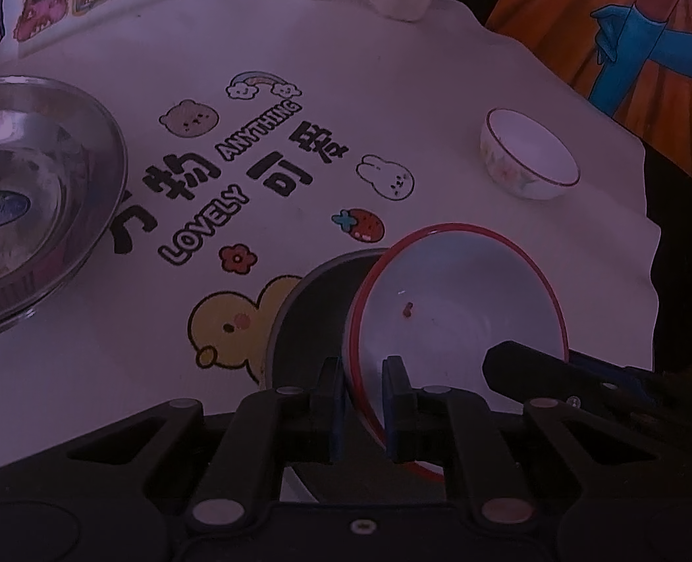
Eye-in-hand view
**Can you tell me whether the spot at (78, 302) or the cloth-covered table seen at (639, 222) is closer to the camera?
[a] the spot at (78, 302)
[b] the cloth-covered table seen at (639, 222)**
a

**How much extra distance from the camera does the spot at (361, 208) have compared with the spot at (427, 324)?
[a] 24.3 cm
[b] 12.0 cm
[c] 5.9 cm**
b

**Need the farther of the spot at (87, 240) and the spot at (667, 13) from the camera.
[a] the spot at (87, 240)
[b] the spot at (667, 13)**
b

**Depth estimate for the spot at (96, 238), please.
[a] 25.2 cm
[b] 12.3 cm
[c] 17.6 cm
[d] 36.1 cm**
c

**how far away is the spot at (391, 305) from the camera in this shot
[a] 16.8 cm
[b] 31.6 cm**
a

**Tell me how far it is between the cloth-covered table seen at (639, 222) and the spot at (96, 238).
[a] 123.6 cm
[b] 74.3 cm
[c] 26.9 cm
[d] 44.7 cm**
d

